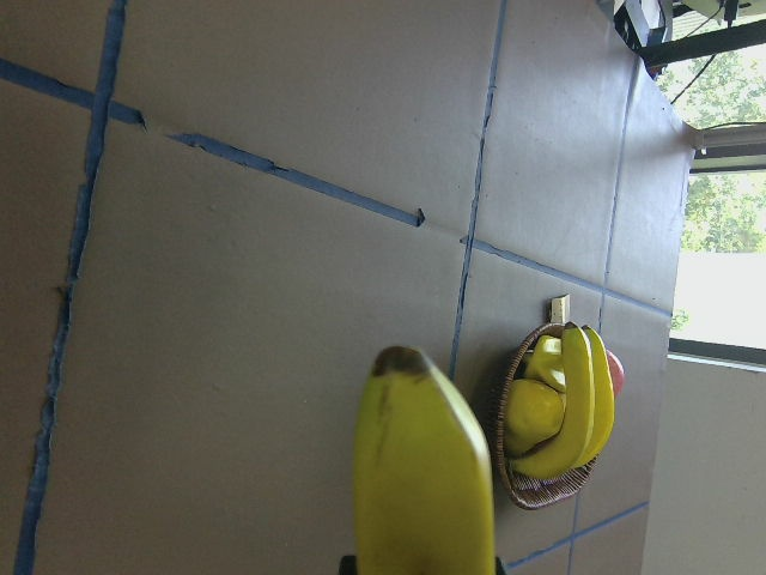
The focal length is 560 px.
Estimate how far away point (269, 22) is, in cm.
40.8
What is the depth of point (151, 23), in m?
0.34
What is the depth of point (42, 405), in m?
0.31
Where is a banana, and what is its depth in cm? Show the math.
Position in the image: (424, 520)
Opposite edges: (354, 461), (488, 461)
Span in pixels = 488 − 354 = 134 px
Real span ≈ 3.4 cm
Distance from the camera = focal length × real span ÷ span in pixels = 560 × 3.4 ÷ 134 = 14.2 cm
